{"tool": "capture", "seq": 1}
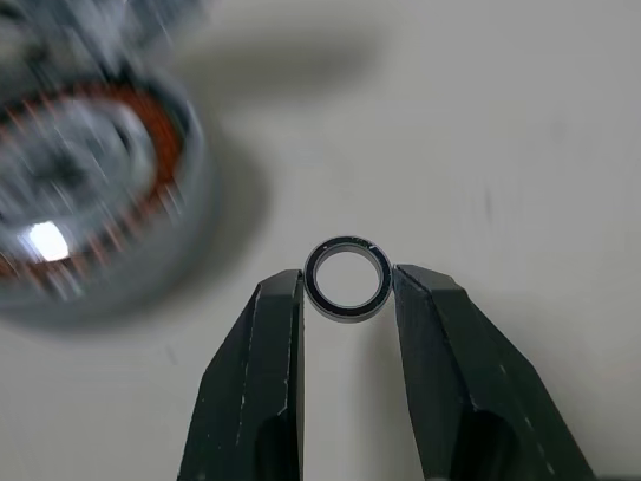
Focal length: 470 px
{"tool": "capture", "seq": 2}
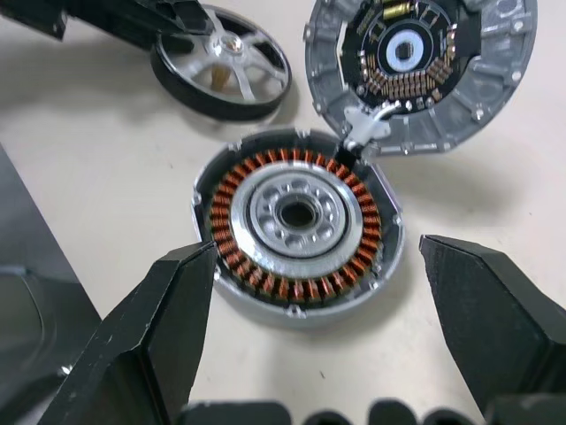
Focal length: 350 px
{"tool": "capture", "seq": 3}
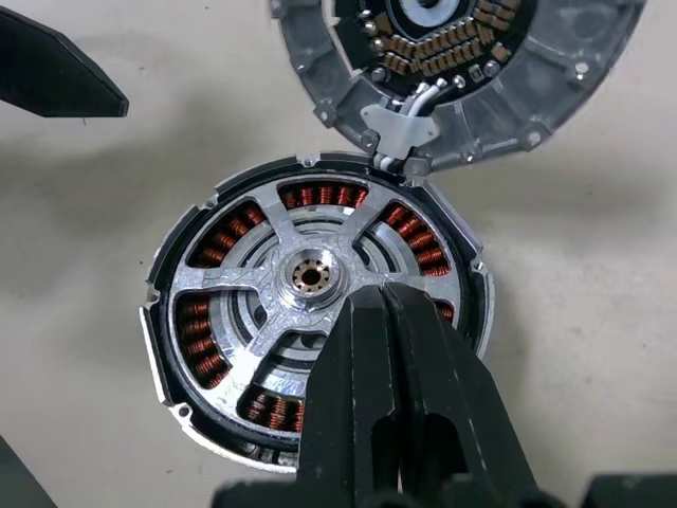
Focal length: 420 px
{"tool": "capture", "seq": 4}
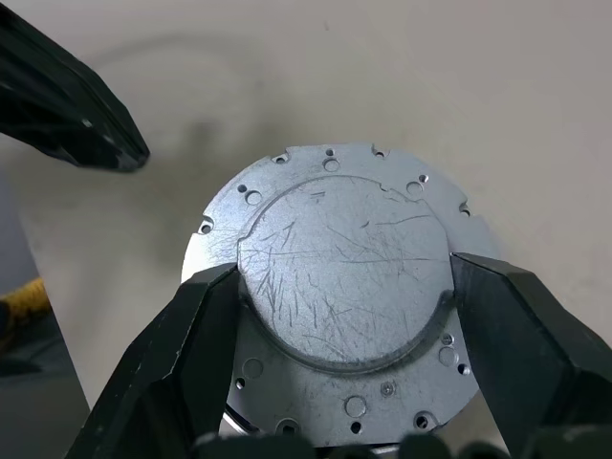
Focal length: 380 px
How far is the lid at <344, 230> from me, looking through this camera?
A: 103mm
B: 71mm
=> A
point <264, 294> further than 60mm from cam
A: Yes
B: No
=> A
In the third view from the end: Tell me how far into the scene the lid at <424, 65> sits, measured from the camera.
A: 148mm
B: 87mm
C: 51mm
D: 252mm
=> A
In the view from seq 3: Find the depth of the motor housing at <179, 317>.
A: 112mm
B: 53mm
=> A
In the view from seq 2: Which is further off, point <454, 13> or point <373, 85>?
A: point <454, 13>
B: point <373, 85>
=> B
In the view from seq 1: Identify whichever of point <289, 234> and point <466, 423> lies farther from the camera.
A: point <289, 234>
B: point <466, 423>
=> A
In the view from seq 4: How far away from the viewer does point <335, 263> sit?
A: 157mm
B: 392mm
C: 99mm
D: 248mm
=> C
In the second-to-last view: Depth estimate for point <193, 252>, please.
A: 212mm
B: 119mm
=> B
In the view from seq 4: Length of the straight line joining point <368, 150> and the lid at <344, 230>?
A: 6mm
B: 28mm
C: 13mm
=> B
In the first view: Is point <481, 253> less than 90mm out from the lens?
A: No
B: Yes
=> A
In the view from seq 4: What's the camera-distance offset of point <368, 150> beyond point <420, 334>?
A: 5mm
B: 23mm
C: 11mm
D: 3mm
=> B
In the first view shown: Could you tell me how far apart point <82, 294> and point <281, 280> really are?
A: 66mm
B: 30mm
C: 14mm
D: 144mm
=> A
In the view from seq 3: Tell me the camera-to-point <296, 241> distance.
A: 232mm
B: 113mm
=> B
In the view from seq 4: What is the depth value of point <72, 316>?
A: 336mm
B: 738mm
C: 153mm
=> C
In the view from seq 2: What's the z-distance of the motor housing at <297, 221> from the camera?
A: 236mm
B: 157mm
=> B
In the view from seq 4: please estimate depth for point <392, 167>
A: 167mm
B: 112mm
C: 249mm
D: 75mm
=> B
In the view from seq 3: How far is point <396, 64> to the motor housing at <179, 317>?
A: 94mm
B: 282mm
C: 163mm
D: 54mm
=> A
